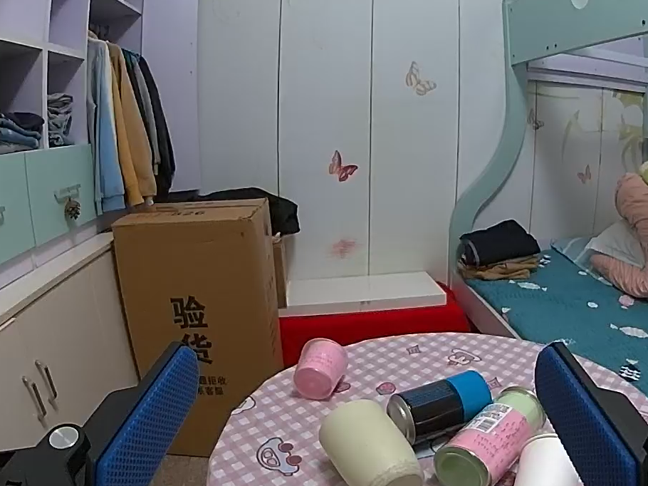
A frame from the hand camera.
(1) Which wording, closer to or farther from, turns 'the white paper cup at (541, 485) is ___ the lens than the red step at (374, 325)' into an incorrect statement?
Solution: Farther from
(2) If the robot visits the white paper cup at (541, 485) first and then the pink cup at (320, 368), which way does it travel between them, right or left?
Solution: Left
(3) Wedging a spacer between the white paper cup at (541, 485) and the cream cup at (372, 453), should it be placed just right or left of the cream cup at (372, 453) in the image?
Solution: Right
